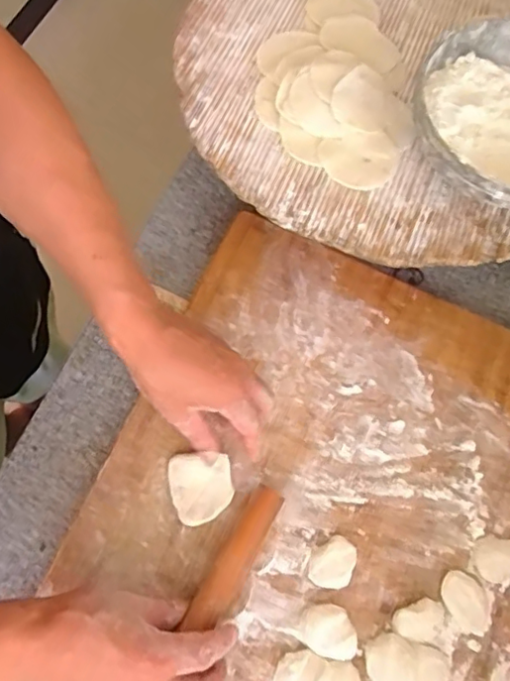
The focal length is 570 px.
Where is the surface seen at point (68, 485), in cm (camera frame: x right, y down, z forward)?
(-17.2, 13.0, 53.6)

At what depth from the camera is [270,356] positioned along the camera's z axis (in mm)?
561

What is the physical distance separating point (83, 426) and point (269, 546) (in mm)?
200

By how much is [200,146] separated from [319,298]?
193 mm

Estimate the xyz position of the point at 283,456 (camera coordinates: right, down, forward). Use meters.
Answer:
(0.025, 0.102, 0.540)

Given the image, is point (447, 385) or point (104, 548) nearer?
point (104, 548)

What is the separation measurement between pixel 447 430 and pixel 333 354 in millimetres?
124

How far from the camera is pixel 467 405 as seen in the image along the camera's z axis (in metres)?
0.568

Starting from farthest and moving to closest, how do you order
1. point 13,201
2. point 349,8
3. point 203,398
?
point 349,8 → point 203,398 → point 13,201

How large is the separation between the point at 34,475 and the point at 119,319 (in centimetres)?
20.6

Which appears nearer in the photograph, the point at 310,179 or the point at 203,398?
the point at 203,398

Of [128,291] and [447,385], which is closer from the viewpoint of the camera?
[128,291]

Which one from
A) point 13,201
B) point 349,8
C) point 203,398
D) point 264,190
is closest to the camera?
point 13,201

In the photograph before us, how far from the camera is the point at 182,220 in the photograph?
2.004 feet

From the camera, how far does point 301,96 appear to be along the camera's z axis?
0.504 m

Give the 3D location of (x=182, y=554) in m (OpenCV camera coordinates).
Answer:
(-0.063, 0.179, 0.514)

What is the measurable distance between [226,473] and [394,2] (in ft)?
1.636

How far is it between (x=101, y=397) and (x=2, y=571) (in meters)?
0.167

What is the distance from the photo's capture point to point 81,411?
55.1cm

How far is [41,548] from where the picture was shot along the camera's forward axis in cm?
52.3

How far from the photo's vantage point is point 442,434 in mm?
558

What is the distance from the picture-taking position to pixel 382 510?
538 millimetres

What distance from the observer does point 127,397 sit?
55.8cm
